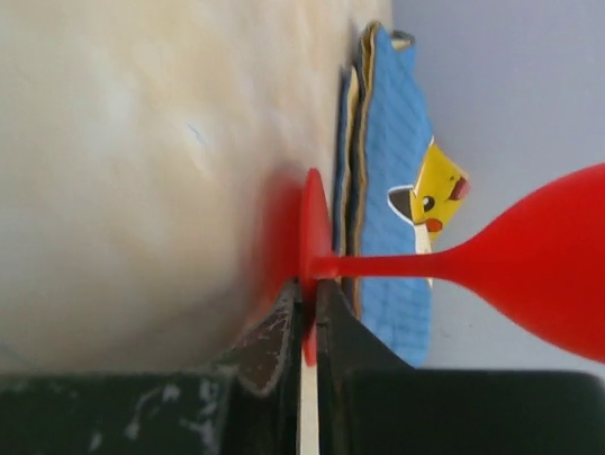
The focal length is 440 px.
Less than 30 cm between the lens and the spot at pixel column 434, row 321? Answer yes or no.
No.
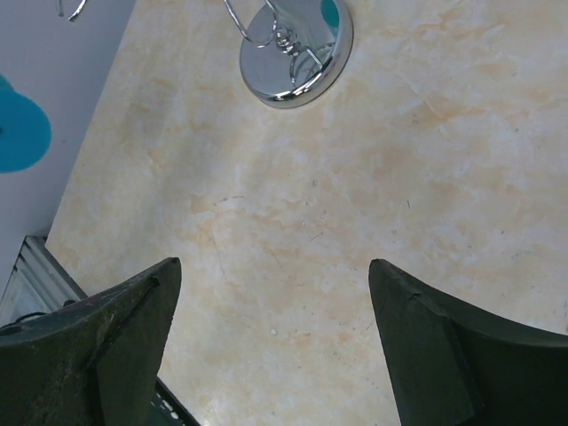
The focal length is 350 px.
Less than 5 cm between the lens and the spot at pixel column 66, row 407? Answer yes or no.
No.
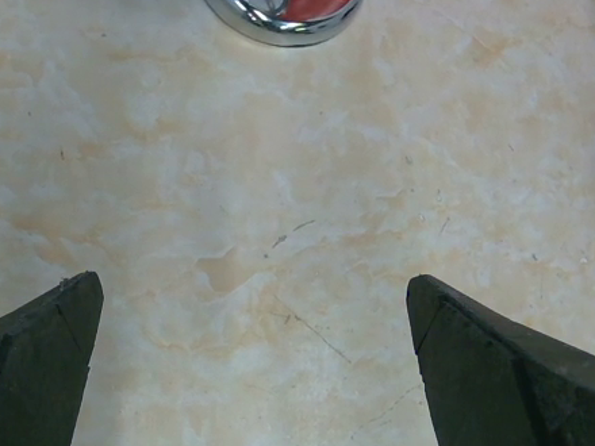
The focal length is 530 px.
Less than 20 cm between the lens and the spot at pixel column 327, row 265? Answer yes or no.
No.
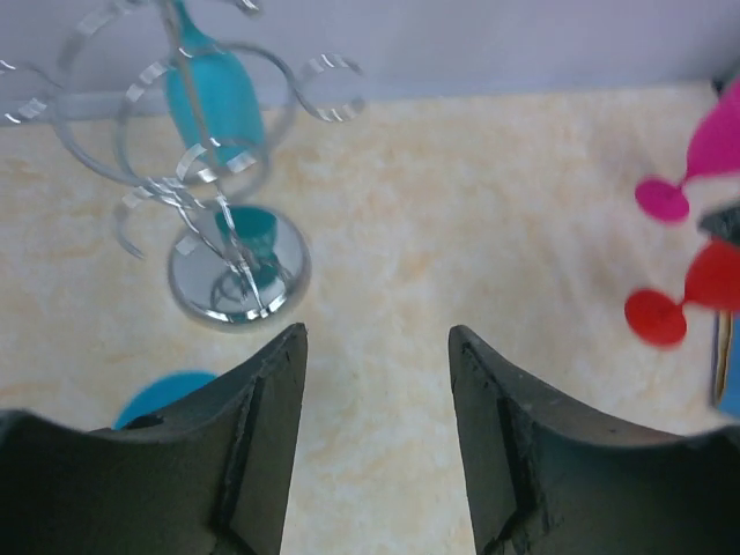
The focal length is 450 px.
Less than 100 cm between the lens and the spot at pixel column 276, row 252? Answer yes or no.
Yes.
